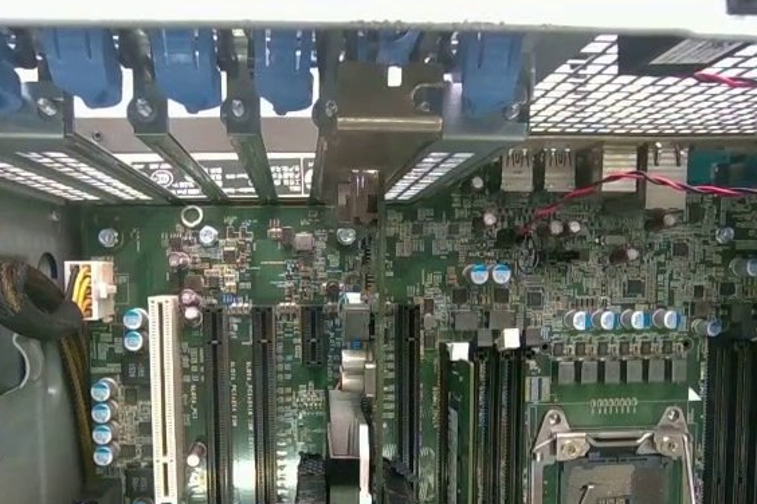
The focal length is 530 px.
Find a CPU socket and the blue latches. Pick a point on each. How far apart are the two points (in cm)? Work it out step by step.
CPU socket: at (603, 485), depth ≈ 23.7 cm
Blue latches: at (187, 63), depth ≈ 10.0 cm
Gap in the image plane ≈ 19.8 cm
Depth gap = 23.7 − 10.0 = 13.7 cm
Total distance = √(gap in the image plane² + depth gap²) = √(19.8² + 13.7²) = 24.1 cm
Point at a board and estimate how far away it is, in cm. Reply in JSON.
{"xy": [542, 251], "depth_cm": 22.1}
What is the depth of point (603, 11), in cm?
7.7
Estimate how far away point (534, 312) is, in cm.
23.2
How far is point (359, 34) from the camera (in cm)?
10.9
